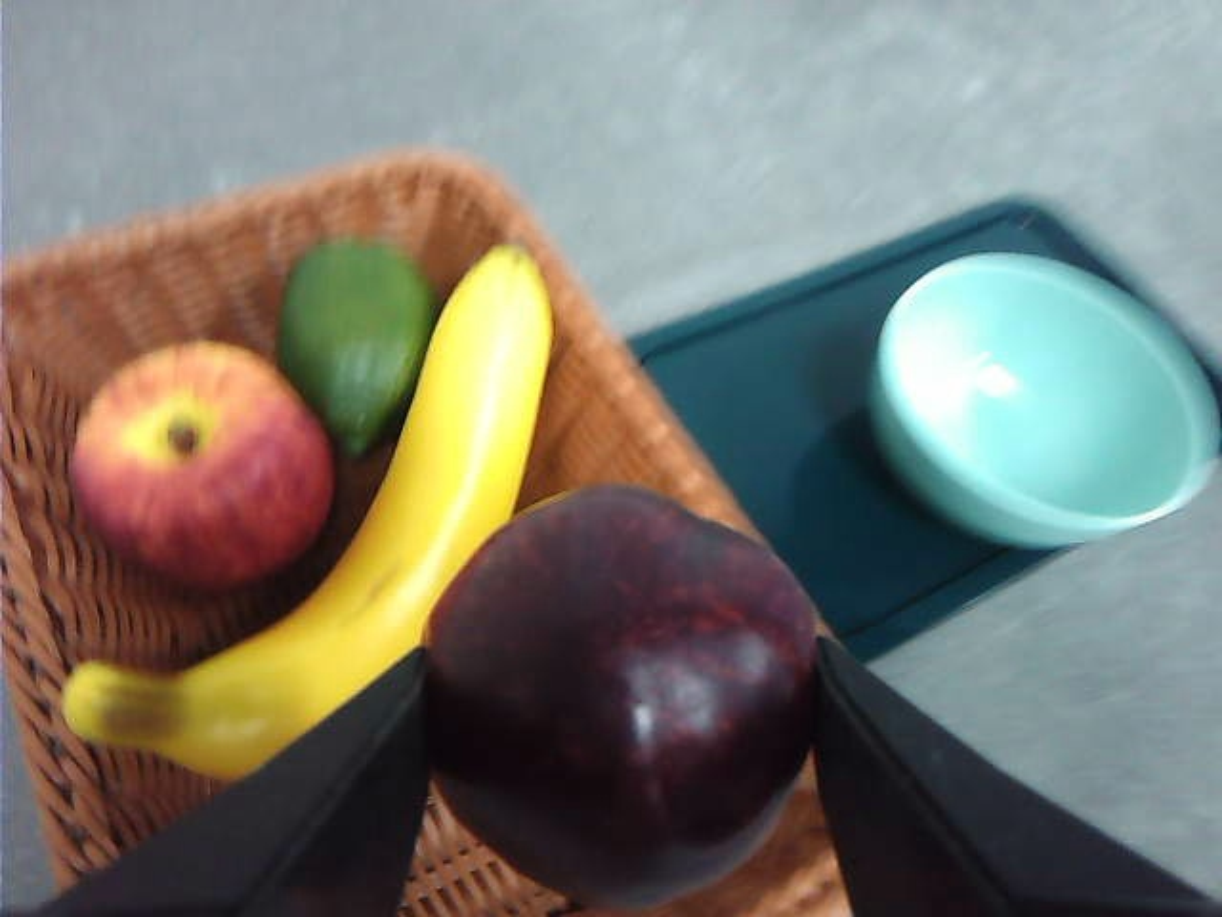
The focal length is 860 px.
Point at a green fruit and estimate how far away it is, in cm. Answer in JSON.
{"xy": [354, 335], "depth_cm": 28.6}
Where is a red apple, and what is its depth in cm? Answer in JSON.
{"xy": [201, 459], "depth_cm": 24.1}
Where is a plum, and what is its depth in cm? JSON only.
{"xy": [621, 688], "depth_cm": 10.1}
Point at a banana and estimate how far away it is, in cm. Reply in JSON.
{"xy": [382, 554], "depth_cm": 25.9}
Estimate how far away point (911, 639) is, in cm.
31.9
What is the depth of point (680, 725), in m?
0.100
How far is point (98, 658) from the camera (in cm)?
23.6
